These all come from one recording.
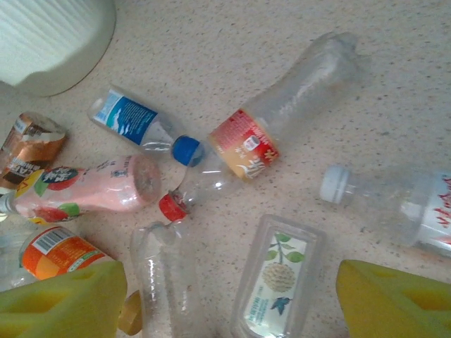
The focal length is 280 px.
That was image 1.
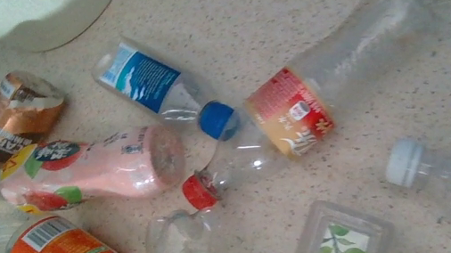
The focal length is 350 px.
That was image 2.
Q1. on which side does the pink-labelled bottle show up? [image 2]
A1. left

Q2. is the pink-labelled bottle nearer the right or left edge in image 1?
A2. left

